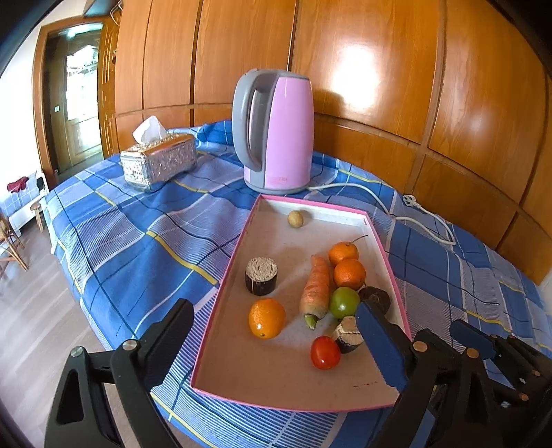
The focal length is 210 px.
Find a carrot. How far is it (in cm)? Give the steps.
Position in the image: (315, 287)
Edges: (303, 289), (330, 295)
Span in pixels = √((330 − 303)² + (295 − 289)²) = 28 px
Actual span ≈ 2.7 cm
Distance from the camera = focal length × actual span ÷ span in pixels = 210 × 2.7 ÷ 28 = 20.2 cm
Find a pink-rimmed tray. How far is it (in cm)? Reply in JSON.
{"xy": [278, 248], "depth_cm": 28.1}
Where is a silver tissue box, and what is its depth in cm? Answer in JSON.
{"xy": [158, 161], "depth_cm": 38.2}
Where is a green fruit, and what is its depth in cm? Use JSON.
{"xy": [344, 301], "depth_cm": 18.8}
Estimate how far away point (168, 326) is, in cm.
7.9
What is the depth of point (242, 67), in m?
0.47
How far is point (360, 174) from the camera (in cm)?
49.5
